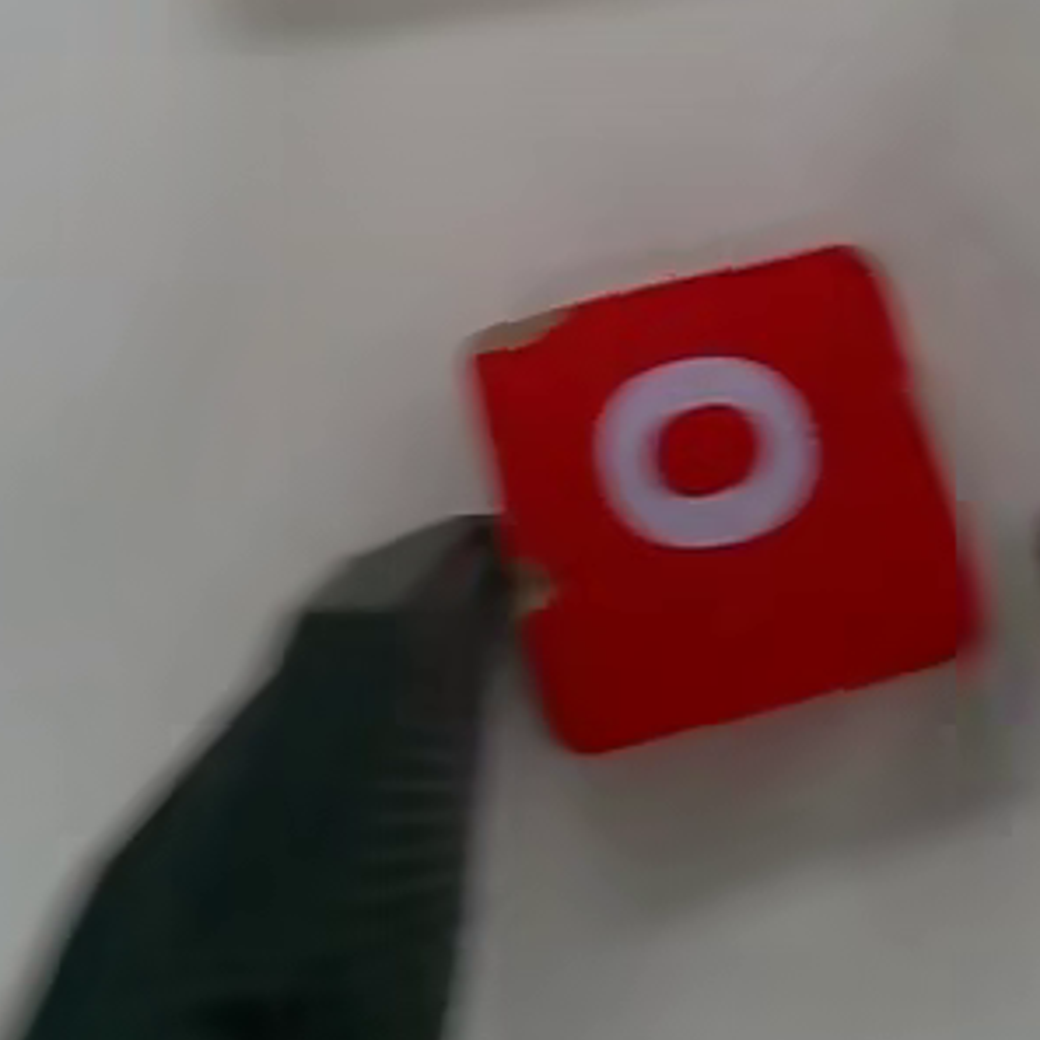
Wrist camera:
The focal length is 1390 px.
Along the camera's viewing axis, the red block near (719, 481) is 3.8 inches out.
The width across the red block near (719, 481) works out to 1.2 inches.
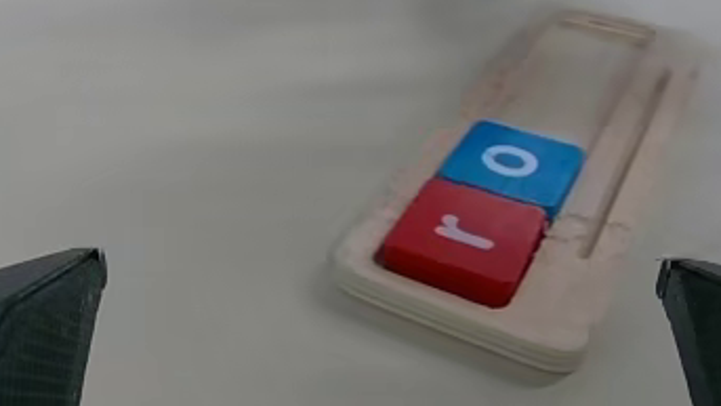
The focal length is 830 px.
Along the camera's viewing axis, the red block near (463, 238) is 7.6 inches out.
